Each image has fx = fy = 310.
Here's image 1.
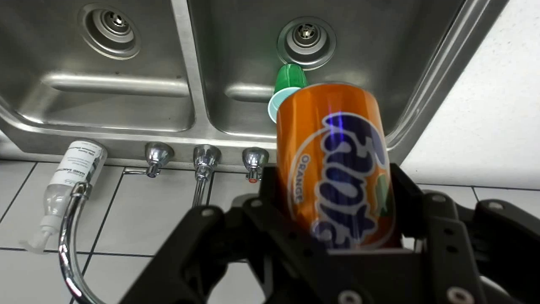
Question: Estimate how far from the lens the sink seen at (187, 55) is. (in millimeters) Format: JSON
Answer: {"result_mm": 472}

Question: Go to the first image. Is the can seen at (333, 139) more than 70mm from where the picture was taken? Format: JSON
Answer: {"result": true}

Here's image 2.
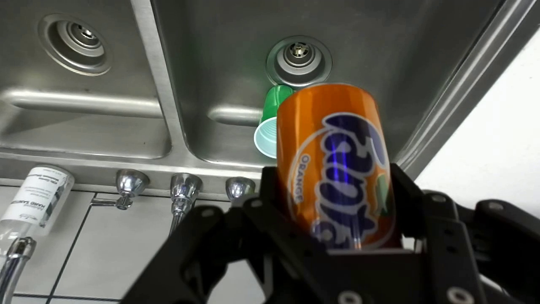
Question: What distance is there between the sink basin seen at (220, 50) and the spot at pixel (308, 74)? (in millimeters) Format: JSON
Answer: {"result_mm": 168}

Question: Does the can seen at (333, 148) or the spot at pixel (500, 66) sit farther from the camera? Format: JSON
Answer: {"result": "spot at pixel (500, 66)"}

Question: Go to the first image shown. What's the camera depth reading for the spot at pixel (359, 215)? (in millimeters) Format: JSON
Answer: {"result_mm": 123}

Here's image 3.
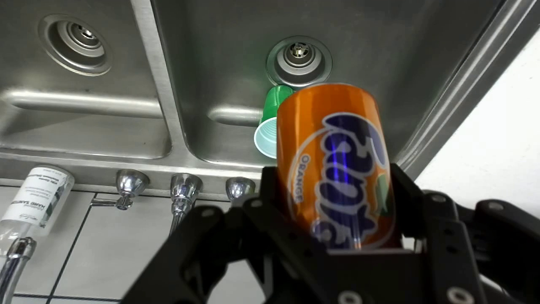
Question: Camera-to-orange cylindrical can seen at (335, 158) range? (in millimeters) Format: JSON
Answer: {"result_mm": 132}

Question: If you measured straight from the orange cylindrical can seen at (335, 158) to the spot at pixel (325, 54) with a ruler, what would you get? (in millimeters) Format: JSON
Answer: {"result_mm": 419}

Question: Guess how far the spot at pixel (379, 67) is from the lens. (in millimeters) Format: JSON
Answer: {"result_mm": 514}

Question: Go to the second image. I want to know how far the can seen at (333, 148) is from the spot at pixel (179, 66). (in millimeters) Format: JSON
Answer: {"result_mm": 350}

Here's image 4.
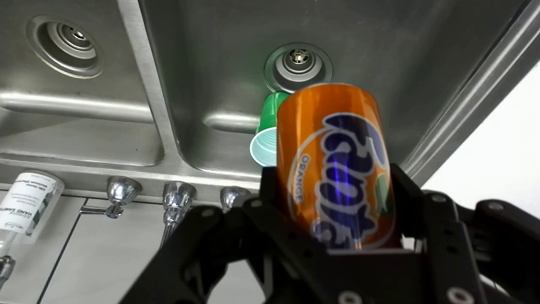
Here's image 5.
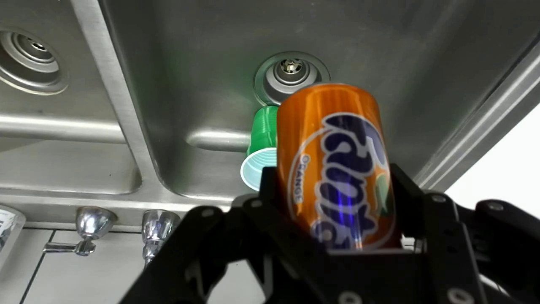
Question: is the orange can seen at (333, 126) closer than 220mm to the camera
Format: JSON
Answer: {"result": true}

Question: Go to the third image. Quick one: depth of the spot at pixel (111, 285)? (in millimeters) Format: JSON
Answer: {"result_mm": 539}

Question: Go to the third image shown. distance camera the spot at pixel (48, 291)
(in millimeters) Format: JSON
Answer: {"result_mm": 525}

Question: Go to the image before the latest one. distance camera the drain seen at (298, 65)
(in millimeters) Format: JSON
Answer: {"result_mm": 544}

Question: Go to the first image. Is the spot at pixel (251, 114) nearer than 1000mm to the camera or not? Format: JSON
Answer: {"result": true}

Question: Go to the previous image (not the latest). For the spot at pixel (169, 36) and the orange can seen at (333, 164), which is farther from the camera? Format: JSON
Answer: {"result": "spot at pixel (169, 36)"}

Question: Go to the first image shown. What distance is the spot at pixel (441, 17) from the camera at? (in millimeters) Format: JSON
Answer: {"result_mm": 440}

